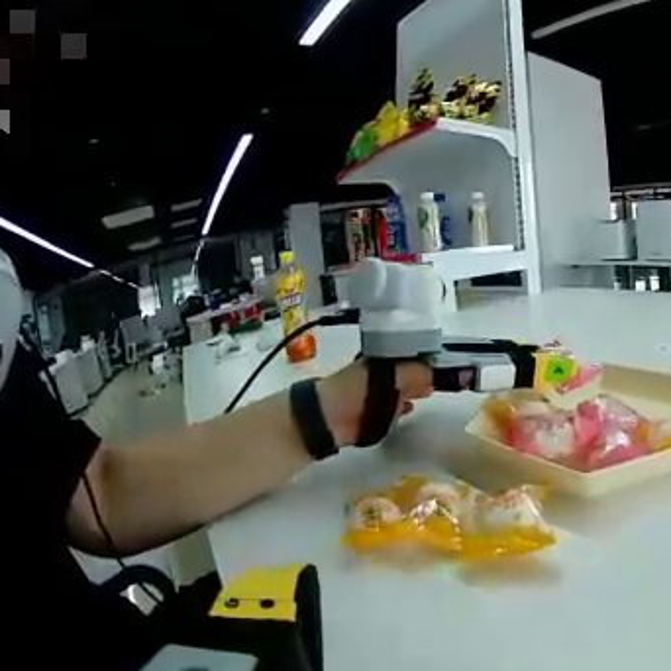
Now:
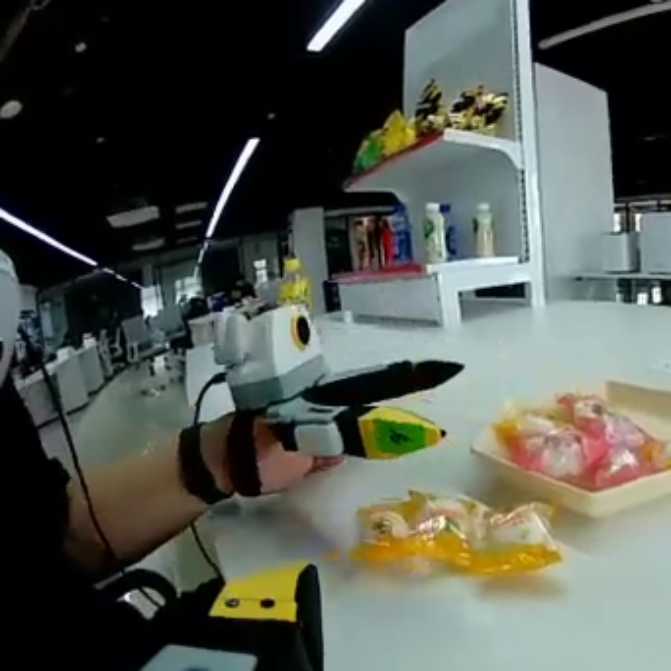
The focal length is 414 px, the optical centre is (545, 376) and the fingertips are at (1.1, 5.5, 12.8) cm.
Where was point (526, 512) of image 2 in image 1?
[519, 494]
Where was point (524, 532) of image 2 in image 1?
[517, 515]
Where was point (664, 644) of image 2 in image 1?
[660, 629]
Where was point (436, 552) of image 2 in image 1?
[428, 536]
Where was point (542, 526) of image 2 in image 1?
[534, 508]
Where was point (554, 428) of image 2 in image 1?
[548, 410]
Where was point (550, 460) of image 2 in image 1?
[543, 441]
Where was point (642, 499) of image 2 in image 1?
[636, 479]
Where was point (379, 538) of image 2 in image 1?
[369, 524]
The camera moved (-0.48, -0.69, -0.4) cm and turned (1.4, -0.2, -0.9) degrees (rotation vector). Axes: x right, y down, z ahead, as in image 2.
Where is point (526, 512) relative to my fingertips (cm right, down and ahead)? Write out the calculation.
In image 1: (519, 494)
Lens distortion: small
Without the rotation = (519, 494) rotated by (-1.4, 0.2, 0.9) degrees = (518, 505)
Disparity in x = 518 − 526 = -8 px, too small to triangulate
Estimated depth ≈ 24.4 cm
Right of the camera ≈ -1.1 cm
Down from the camera ≈ 8.3 cm
Offset = (right, down, depth) − fingertips = (-1.1, 8.3, 24.4) − (1.1, 5.5, 12.8) = (-2.2, 2.8, 11.6) cm
Would the fingertips close on that exact spot? no
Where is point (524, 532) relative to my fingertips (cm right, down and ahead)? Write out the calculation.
In image 1: (517, 515)
Lens distortion: small
Without the rotation = (517, 515) rotated by (-1.4, 0.2, 0.9) degrees = (516, 526)
Disparity in x = 516 − 524 = -8 px, too small to triangulate
Estimated depth ≈ 23.1 cm
Right of the camera ≈ -1.2 cm
Down from the camera ≈ 9.2 cm
Offset = (right, down, depth) − fingertips = (-1.2, 9.2, 23.1) − (1.1, 5.5, 12.8) = (-2.3, 3.7, 10.3) cm
Would the fingertips close on that exact spot? no
